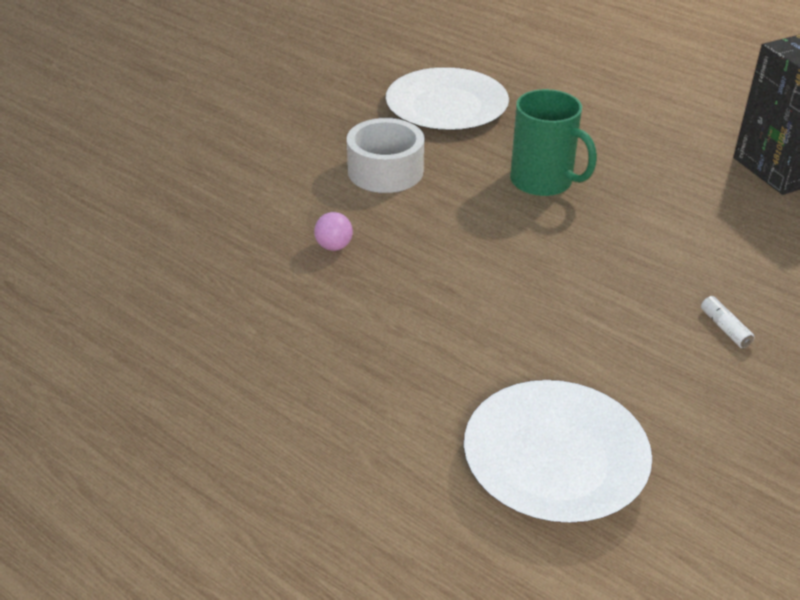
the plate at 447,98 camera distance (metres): 1.42
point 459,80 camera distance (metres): 1.45
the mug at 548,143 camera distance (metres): 1.21
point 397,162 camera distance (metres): 1.23
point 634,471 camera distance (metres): 0.90
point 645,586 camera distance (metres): 0.83
